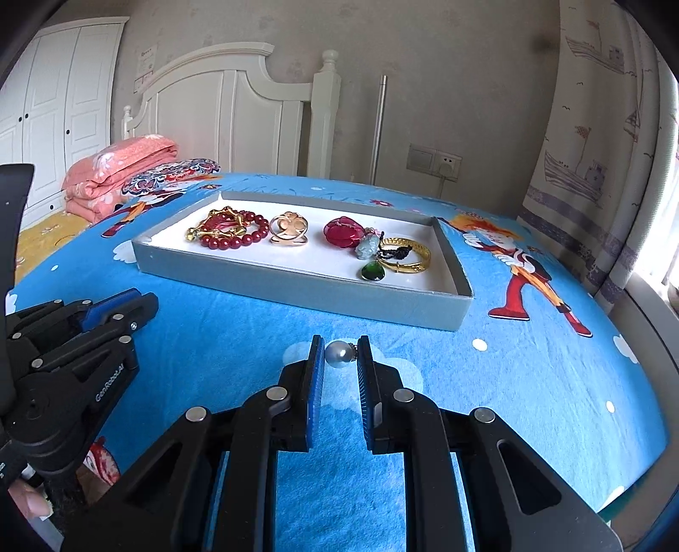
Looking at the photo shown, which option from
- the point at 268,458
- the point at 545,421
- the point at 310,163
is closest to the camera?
the point at 268,458

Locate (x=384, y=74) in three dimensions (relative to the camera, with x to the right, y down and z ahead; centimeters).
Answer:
(14.1, -67.2, 65.1)

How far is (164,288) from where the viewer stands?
186 millimetres

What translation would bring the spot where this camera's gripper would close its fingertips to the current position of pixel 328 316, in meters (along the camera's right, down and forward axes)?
(-0.010, -0.011, 0.054)

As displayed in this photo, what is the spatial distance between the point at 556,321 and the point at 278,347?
265 mm

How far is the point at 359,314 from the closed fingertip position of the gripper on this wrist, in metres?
0.055

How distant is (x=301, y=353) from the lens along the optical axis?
6.02 inches

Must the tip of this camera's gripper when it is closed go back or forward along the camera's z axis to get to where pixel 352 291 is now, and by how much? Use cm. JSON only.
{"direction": "forward", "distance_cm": 4.2}

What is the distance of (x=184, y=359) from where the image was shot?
0.134m

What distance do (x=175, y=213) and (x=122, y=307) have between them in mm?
160

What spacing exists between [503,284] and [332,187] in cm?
36.2

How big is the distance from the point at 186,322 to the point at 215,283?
0.132 ft

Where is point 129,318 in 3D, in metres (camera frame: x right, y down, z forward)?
(-0.130, 0.023, 0.120)

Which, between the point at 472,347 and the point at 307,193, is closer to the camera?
the point at 472,347

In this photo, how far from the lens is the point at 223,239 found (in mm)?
240

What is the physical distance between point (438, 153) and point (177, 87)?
1.250m

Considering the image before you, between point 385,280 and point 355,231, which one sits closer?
point 385,280

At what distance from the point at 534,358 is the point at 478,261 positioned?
155mm

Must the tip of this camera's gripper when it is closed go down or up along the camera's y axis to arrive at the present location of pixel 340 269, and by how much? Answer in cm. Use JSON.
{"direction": "up", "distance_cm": 4.6}

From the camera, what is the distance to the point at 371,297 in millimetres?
171

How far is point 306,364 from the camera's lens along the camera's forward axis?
9.1cm

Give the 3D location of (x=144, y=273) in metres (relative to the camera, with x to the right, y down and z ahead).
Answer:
(-0.188, -0.007, 0.199)

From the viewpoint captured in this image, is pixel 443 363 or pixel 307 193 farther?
pixel 307 193

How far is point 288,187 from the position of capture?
0.464 metres

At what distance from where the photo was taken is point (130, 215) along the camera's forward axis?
319mm

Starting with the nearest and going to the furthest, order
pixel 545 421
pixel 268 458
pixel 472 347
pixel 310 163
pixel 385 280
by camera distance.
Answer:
pixel 268 458 < pixel 545 421 < pixel 472 347 < pixel 385 280 < pixel 310 163

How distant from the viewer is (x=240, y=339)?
0.510 feet
